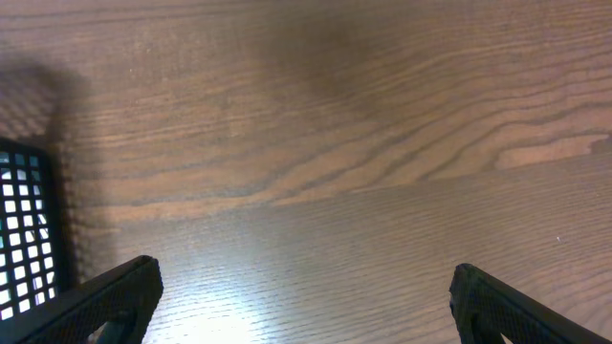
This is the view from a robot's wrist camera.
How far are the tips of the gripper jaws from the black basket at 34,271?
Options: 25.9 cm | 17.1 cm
25.9 cm
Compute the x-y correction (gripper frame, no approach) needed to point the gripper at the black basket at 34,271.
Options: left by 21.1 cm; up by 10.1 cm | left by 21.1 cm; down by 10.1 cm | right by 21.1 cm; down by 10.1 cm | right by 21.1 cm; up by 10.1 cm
left by 21.1 cm; down by 10.1 cm
